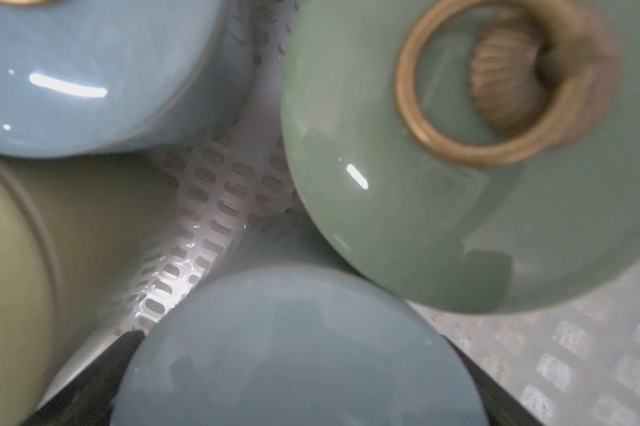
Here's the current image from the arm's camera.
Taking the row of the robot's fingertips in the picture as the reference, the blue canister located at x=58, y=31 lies above it.
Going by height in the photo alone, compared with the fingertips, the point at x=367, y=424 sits lower.
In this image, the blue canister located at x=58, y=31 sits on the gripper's left.
